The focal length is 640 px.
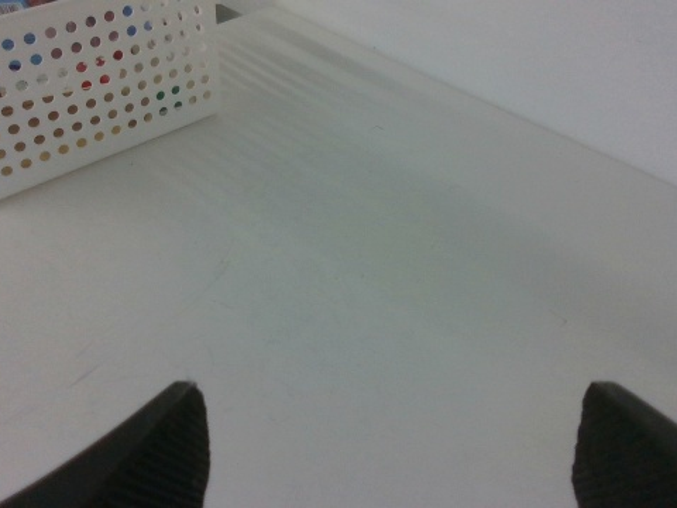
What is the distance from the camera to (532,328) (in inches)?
17.56

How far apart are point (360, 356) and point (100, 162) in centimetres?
31.8

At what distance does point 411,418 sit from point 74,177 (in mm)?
371

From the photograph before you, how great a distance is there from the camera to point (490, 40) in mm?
645

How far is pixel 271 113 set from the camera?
0.656 meters

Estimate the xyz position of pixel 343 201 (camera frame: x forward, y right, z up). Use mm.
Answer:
(551, 4, 46)

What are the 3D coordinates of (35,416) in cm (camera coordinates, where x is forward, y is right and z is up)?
(39.8, -18.4, -9.9)

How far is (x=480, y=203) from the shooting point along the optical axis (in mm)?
547

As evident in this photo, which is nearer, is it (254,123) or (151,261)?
(151,261)

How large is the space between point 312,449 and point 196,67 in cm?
38.5

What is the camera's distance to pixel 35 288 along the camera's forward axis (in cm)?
47.7

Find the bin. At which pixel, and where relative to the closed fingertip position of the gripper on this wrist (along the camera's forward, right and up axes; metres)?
(68, 99), offset (0.409, -0.229, 0.156)

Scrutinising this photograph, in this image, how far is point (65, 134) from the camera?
1.788 ft

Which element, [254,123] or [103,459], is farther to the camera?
[254,123]

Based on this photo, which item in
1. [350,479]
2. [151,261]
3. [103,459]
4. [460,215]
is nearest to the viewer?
[103,459]

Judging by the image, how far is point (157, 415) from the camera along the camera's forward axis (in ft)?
0.330

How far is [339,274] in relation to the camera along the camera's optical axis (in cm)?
48.6

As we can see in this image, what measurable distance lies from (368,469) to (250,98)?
438 millimetres
